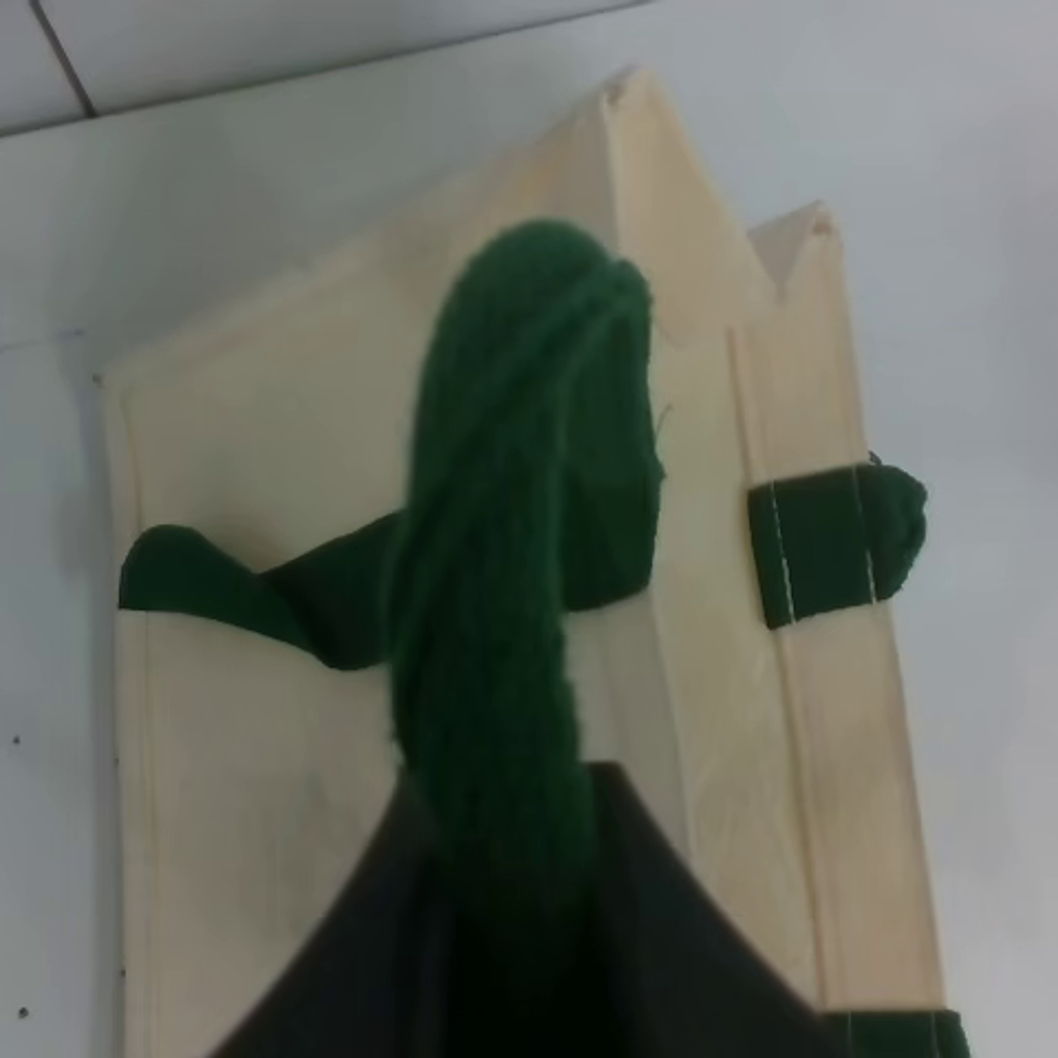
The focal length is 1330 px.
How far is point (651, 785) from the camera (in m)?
0.405
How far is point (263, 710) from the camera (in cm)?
44.3
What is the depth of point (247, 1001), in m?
0.427
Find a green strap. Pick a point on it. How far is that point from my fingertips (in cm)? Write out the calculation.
Where the fingertips would meet: at (511, 863), depth ≈ 12.4 cm
Green strap: at (838, 534), depth ≈ 43.1 cm
Ahead = object depth - fingertip depth = 43.1 - 12.4 = 30.7 cm
Right of the fingertips ≈ 11.4 cm
Down from the fingertips ≈ -3.1 cm
Straight-line distance = sqrt(ahead^2 + right^2 + down^2) = sqrt(30.7^2 + 11.4^2 + (-3.1)^2) = 32.9 cm
